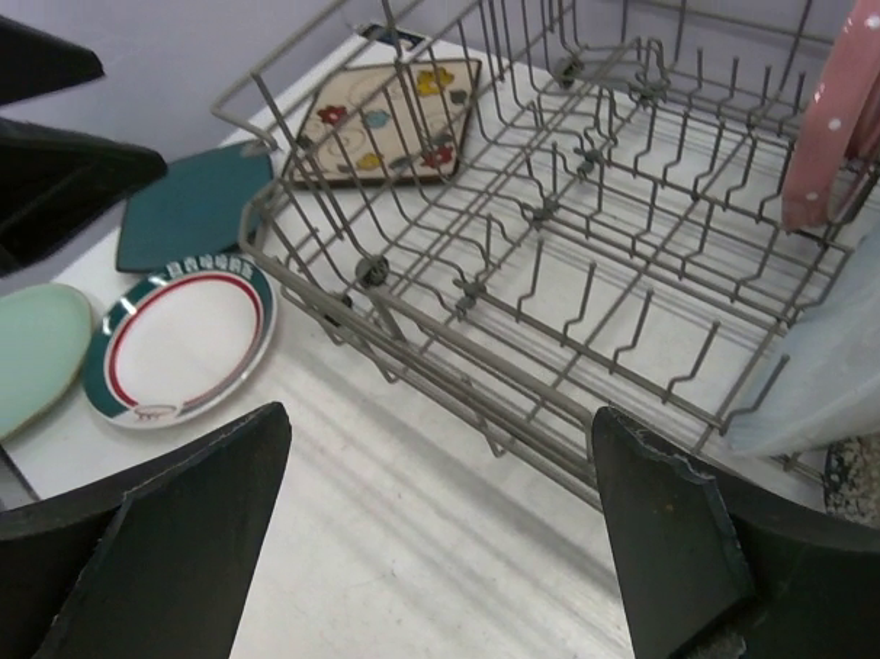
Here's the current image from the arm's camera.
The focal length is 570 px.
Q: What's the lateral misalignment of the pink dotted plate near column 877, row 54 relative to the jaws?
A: 9.2 in right
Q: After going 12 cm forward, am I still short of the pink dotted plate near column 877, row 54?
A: yep
